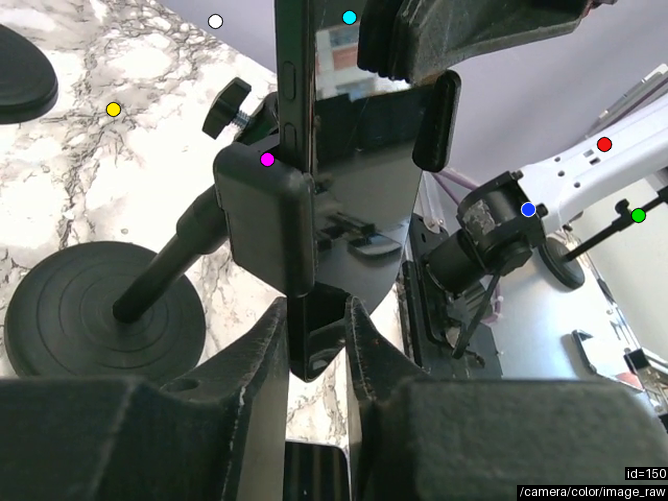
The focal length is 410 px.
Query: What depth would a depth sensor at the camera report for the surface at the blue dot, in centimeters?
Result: 40.8
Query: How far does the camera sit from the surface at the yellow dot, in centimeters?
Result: 37.3
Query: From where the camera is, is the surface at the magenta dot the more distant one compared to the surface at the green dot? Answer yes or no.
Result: No.
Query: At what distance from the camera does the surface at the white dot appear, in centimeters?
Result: 55.9
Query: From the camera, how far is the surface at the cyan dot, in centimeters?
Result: 8.7
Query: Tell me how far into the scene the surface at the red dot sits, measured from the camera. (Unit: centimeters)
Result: 38.4
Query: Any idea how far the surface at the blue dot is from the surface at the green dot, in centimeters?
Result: 40.9
